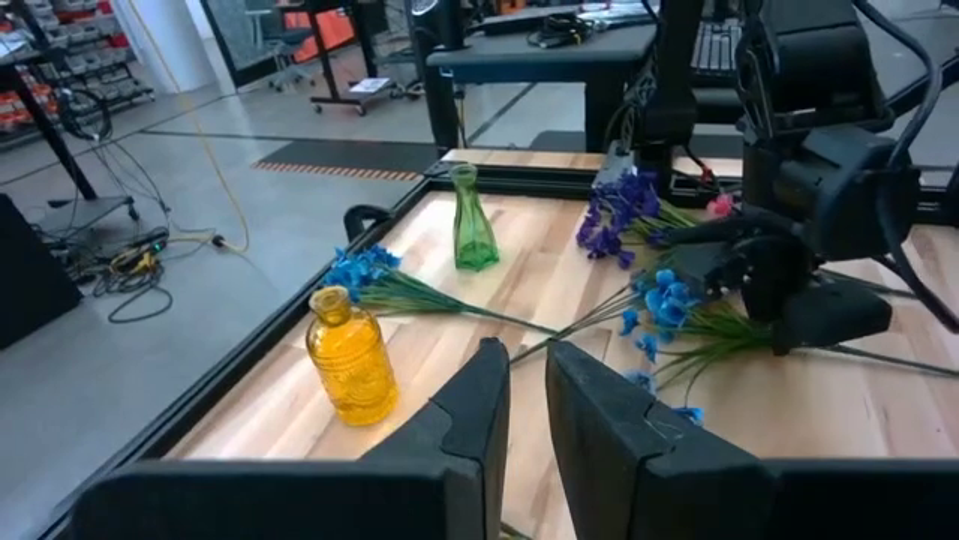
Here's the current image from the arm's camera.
The axial distance from the jaws to the yellow vase near (345, 336) is 271 millimetres.
Horizontally, the yellow vase near (345, 336) is offset from the gripper to the left.
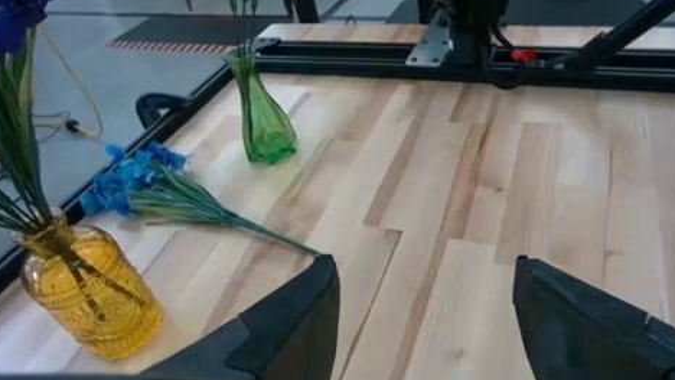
The axial distance from the jaws to the yellow vase near (82, 279) is 196 millimetres.
Horizontally, the yellow vase near (82, 279) is offset from the gripper to the left.
